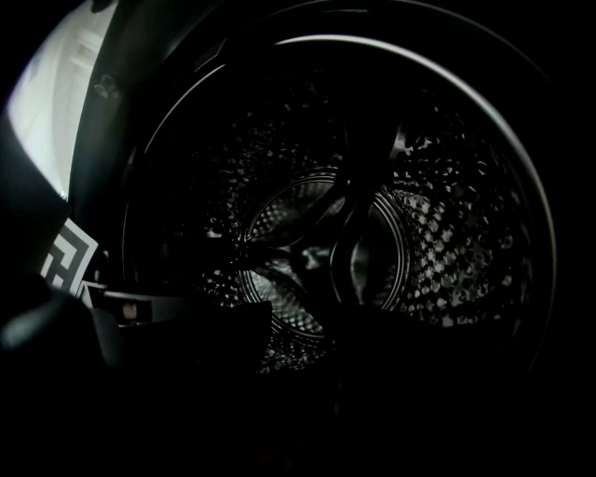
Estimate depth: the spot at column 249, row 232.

From the lens, the spot at column 249, row 232 is about 46.1 cm away.

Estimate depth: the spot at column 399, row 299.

From the lens, the spot at column 399, row 299 is about 30.2 cm away.

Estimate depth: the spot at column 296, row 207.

From the lens, the spot at column 296, row 207 is about 42.4 cm away.

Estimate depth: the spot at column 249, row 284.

From the lens, the spot at column 249, row 284 is about 46.0 cm away.

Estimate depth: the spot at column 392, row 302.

From the lens, the spot at column 392, row 302 is about 31.3 cm away.

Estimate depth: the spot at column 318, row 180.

From the lens, the spot at column 318, row 180 is about 40.7 cm away.

